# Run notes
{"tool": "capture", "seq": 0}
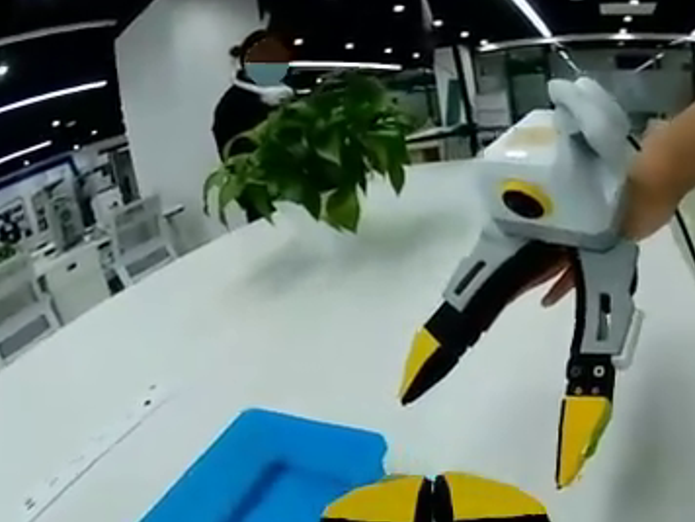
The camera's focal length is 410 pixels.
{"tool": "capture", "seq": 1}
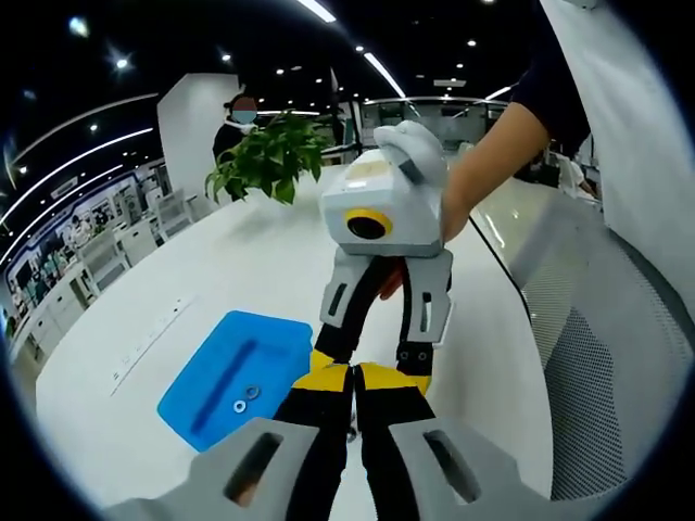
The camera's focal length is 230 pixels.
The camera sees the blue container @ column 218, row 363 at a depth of 8.8 inches.
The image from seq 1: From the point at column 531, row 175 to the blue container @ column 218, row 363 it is 228.5 inches.
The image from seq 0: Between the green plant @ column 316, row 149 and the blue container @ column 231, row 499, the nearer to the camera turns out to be the blue container.
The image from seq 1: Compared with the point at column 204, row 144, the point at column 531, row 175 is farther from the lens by 53.6 inches.
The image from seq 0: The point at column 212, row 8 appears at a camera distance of 118.9 inches.
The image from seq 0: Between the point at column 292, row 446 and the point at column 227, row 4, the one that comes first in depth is the point at column 292, row 446.
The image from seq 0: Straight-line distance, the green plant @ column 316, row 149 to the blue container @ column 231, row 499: 20.0 inches.
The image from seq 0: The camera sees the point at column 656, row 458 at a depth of 7.7 inches.
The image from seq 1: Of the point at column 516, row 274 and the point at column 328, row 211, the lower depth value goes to the point at column 328, row 211.
